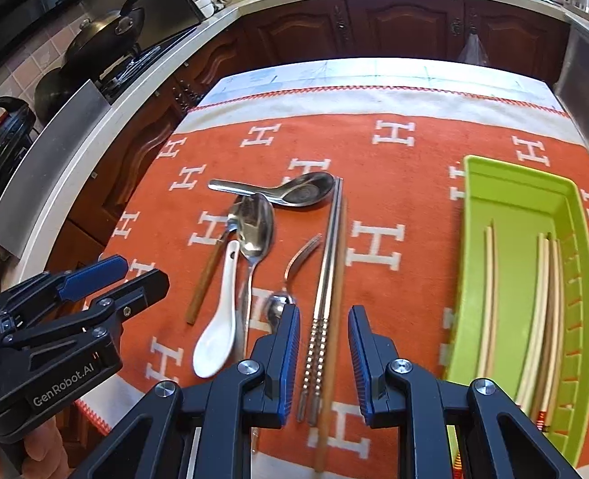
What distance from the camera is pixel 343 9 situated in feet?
2.06

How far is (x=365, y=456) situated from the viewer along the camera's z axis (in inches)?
5.84

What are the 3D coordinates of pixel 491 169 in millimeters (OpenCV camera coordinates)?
(167, -62, 189)

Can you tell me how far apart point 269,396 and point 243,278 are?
7.30 inches

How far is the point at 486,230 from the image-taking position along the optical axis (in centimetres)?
20.0

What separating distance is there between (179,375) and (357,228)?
0.22m

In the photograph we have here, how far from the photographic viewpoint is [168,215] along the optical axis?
334 millimetres

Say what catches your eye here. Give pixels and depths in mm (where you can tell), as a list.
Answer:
- green tray [473, 253]
- fork [299, 255]: 245 mm

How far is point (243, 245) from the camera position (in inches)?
10.07

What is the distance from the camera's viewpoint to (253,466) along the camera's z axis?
16.5 cm

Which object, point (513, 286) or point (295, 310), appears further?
point (513, 286)

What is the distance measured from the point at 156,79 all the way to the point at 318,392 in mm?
643

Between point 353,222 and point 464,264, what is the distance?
4.50 inches

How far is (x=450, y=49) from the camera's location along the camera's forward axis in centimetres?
63.4

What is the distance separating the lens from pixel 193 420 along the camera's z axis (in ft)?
0.22

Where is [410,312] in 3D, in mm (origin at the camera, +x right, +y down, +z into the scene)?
(88, 56, 194)

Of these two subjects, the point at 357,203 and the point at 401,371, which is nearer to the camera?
the point at 401,371

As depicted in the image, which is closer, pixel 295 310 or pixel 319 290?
pixel 295 310
